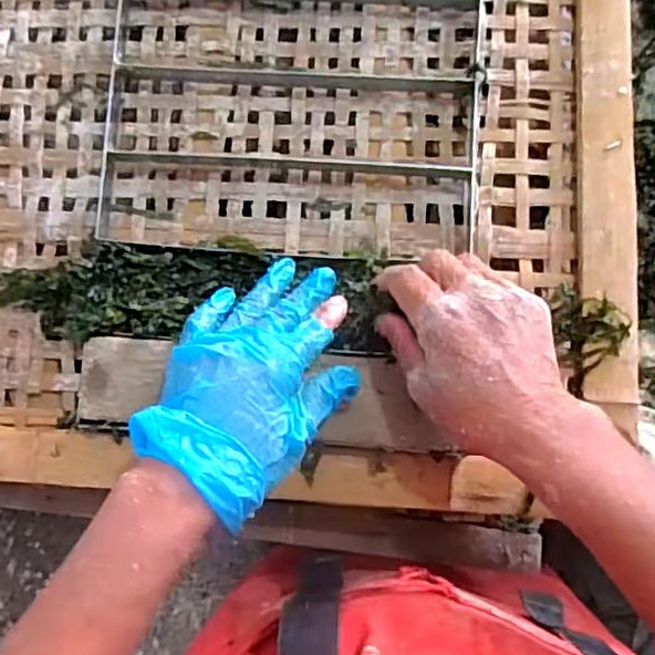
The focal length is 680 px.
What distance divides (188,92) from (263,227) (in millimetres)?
111

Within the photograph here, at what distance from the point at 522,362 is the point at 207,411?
0.164 metres

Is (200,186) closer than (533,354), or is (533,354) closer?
(533,354)

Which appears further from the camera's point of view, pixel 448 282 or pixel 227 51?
pixel 227 51

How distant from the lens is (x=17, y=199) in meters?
0.464

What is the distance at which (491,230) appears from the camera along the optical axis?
45.0cm

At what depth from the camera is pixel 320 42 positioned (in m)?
0.474

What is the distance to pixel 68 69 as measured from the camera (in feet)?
1.552

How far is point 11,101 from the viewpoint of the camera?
0.470m

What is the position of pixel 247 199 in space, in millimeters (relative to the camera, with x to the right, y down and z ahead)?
(-55, -87, 459)

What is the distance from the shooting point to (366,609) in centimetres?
34.8

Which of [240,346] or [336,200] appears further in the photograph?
[336,200]

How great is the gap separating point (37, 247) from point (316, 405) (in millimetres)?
232

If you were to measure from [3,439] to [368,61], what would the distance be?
354mm

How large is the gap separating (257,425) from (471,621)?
156mm

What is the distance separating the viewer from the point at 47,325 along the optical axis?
0.449 meters

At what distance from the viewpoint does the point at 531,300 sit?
1.203 feet

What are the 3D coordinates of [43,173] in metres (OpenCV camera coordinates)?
(-0.198, -0.107, 0.465)

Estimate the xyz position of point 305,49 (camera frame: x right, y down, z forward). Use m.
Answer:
(-0.015, -0.195, 0.474)

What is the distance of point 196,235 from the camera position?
456 mm

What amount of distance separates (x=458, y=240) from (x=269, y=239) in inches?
4.94
